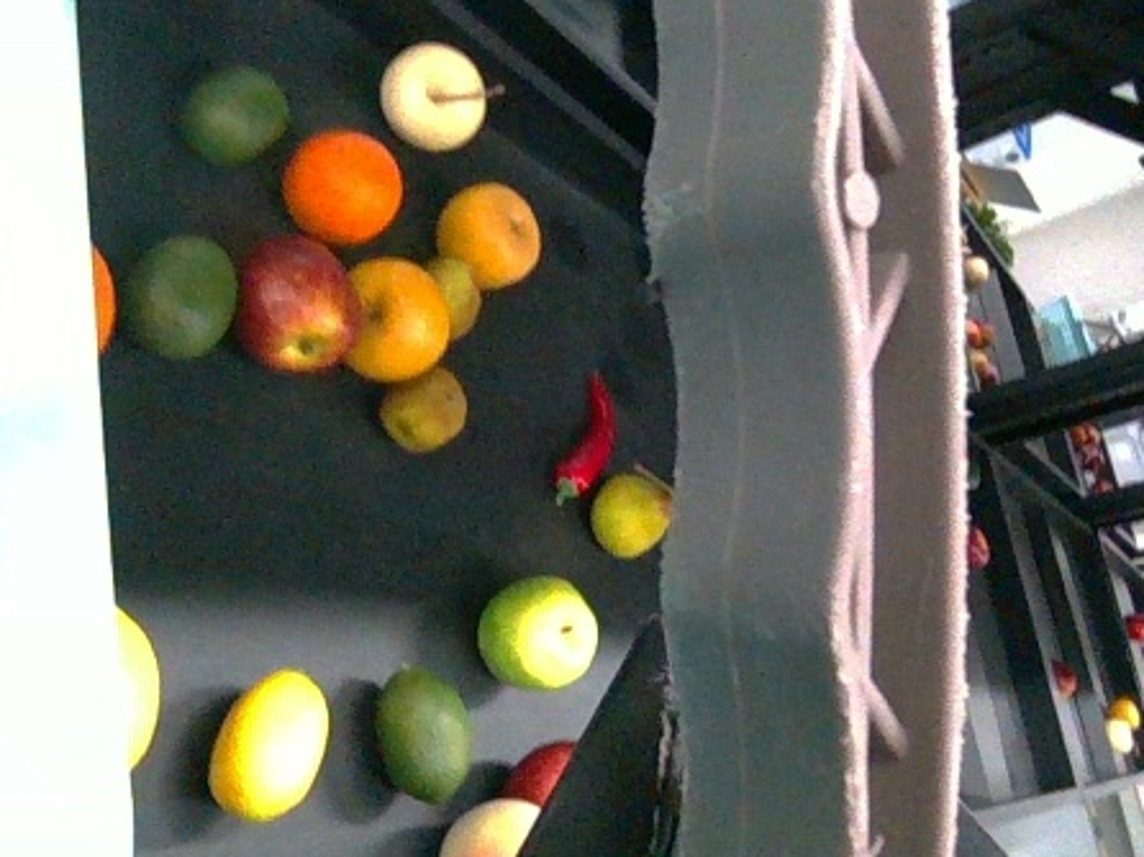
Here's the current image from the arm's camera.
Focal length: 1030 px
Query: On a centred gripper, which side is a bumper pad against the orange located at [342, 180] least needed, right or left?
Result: Right.
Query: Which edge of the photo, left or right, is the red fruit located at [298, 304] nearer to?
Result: Left.
